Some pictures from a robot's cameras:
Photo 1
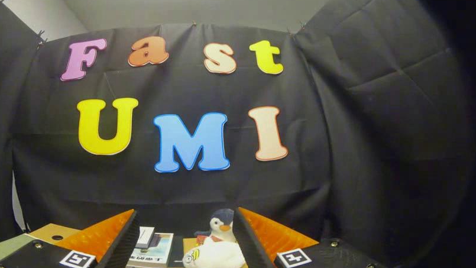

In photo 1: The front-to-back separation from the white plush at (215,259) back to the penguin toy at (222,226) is 13.3cm.
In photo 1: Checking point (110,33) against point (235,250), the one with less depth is point (235,250).
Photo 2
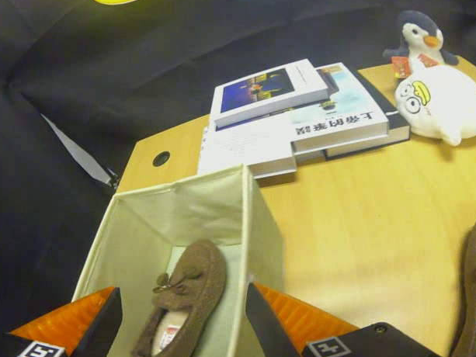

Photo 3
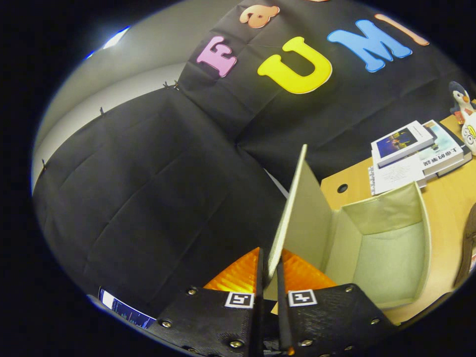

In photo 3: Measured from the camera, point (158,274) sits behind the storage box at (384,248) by 30.0cm.
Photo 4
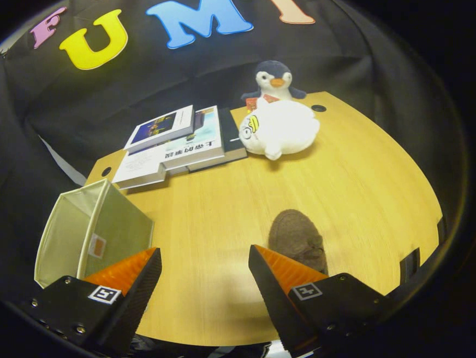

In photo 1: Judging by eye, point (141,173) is 81.2cm from the camera.
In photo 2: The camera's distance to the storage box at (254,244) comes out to 21.0cm.
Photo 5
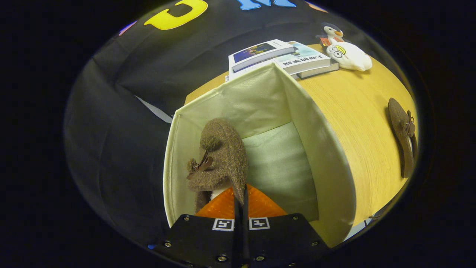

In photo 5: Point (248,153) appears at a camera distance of 29.0cm.
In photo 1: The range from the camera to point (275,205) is 88.6cm.
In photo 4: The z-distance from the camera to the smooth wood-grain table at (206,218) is 37.3cm.
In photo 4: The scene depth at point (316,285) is 7.4cm.
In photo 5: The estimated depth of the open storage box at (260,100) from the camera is 19.9cm.
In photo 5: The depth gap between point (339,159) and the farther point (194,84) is 59.7cm.
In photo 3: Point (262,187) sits 102.2cm from the camera.
